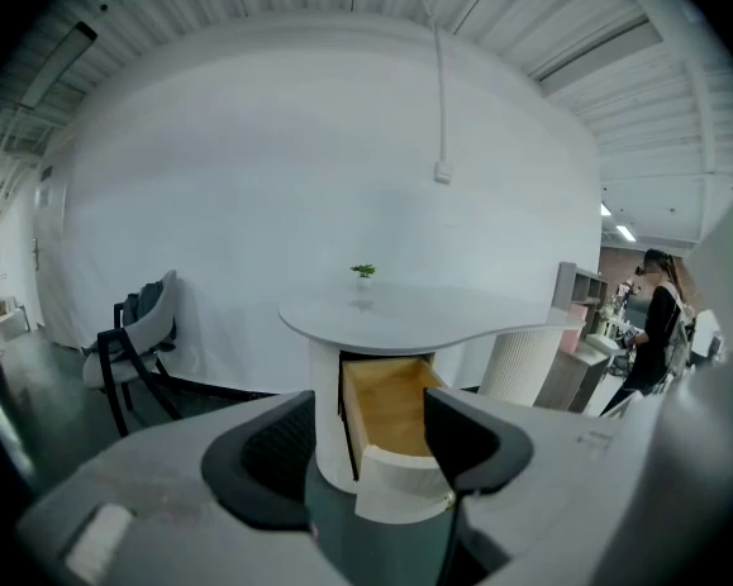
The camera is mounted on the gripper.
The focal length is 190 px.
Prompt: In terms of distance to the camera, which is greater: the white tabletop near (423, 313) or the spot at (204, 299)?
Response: spot at (204, 299)

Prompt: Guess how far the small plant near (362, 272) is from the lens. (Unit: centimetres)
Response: 73.4

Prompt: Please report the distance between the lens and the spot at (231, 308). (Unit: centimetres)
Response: 81.5

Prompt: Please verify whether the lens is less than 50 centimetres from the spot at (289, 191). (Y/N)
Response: N.

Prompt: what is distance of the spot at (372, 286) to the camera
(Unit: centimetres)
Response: 79.6

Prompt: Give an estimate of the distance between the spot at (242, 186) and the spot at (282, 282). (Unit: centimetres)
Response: 48.9

